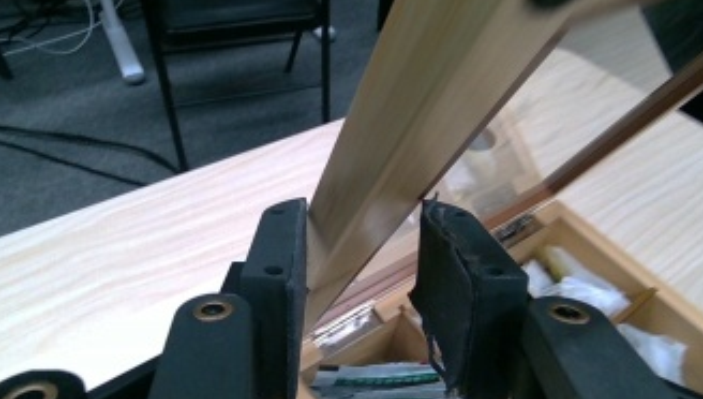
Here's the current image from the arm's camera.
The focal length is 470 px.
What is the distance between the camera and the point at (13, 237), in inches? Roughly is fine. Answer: Its depth is about 14 inches.
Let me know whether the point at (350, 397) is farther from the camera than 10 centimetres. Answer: Yes.
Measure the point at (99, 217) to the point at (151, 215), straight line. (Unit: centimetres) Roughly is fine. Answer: My estimate is 4 centimetres.
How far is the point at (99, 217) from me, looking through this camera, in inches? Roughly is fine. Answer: I'd say 15 inches.
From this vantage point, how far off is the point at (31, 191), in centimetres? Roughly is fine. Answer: 117 centimetres or so.
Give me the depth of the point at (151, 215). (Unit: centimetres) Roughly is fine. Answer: Maybe 38 centimetres.
